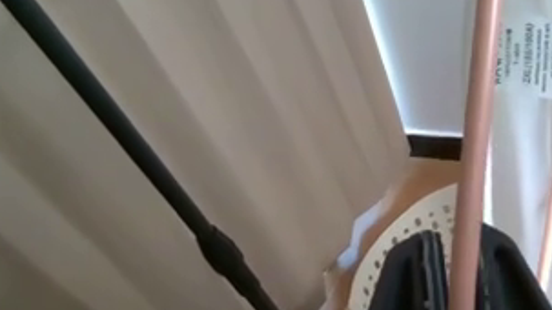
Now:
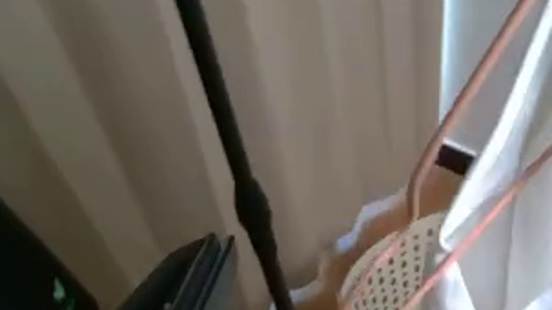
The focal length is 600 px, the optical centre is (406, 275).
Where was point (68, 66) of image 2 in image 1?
[24, 176]
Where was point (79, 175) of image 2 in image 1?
[68, 274]
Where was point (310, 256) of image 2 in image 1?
[313, 284]
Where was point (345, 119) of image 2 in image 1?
[305, 144]
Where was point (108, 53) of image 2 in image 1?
[58, 153]
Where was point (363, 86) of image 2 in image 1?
[313, 108]
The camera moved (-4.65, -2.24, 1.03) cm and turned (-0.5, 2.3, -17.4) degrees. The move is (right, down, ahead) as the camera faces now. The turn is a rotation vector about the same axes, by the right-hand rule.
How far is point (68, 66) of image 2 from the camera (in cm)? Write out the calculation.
In image 1: (24, 176)
Lens distortion: small
With the camera's turn undone = (24, 176) rotated by (0.5, -2.3, 17.4) degrees = (38, 52)
Shift in x = 38 - 68 = -30 px
Pixels from centre = 38 - 406 = -368 px
Depth = (focal length * move right - pixels from centre * move ahead) / shift = (600 * (-4.65) - (-368) * 1.03) / (-30) = (-2790 - (-379.04)) / (-30) = -2410.96 / (-30) = 80.4 cm
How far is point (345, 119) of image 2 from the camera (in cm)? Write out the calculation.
In image 1: (305, 144)
Lens distortion: small
With the camera's turn undone = (305, 144) rotated by (0.5, -2.3, 17.4) degrees = (325, 110)
Shift in x = 325 - 345 = -20 px
Pixels from centre = 325 - 406 = -81 px
Depth = (focal length * move right - pixels from centre * move ahead) / shift = (600 * (-4.65) - (-81) * 1.03) / (-20) = (-2790 - (-83.43)) / (-20) = -2706.57 / (-20) = 135.3 cm
